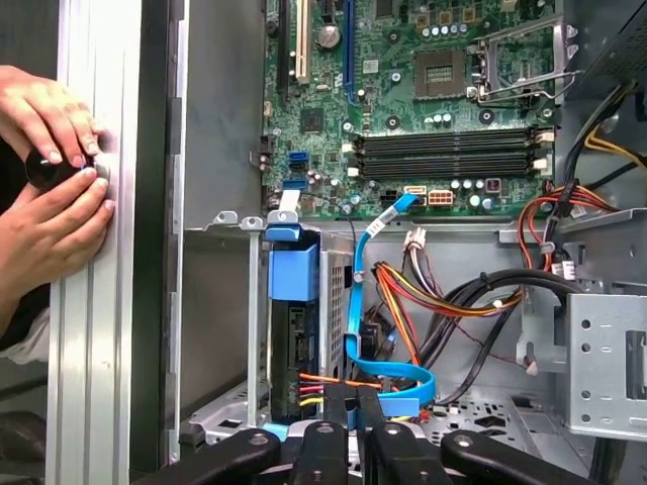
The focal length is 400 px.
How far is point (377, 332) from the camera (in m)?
0.321
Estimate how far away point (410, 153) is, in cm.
32.8
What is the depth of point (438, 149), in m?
0.322
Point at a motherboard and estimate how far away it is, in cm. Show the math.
Pixel: (396, 96)
Endpoints: (264, 109), (554, 109)
Span in pixels = 554 − 264 = 290 px
Real span ≈ 24.0 cm
Depth = focal length × real span / span in pixels = 400 × 24.0 / 290 = 33.1 cm
